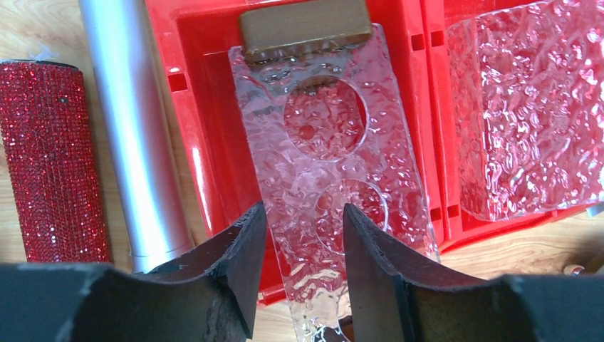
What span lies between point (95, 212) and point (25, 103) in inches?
2.62

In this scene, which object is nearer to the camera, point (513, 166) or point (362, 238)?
point (362, 238)

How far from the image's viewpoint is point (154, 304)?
41 mm

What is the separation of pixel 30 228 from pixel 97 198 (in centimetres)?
3.4

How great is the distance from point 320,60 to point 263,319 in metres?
0.199

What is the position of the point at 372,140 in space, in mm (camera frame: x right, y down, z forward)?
(31, -16, 145)

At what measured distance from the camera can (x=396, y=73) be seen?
15.5 centimetres

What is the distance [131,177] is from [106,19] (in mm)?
85

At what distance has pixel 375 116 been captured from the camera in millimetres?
145

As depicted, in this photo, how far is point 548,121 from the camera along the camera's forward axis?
14.6cm

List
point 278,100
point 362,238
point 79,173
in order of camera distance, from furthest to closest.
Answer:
1. point 79,173
2. point 278,100
3. point 362,238

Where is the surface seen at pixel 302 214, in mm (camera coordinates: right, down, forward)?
(-2, 18, 139)

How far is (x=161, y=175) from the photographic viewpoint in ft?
0.585

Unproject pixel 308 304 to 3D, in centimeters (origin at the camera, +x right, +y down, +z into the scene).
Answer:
(0.1, 5.8, 13.7)

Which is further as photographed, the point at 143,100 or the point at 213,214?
the point at 143,100

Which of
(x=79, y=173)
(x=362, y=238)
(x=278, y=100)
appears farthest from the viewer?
(x=79, y=173)

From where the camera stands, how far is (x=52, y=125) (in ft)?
0.525

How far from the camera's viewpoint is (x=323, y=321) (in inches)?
5.39

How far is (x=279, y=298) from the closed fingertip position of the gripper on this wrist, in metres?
0.073

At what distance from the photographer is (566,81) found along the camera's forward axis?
0.142 metres

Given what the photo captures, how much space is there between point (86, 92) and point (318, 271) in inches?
7.00

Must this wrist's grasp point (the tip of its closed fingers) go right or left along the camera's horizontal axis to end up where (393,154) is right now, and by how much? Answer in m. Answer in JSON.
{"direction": "right", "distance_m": 0.042}

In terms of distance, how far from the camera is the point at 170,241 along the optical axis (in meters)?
0.182

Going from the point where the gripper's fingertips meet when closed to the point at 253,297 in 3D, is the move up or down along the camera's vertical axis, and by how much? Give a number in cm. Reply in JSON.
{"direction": "down", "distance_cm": 2.4}

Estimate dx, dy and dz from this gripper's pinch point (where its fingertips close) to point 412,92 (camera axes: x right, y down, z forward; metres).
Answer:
(0.053, -0.057, 0.001)

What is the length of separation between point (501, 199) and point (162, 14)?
0.576 ft

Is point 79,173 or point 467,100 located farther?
point 79,173
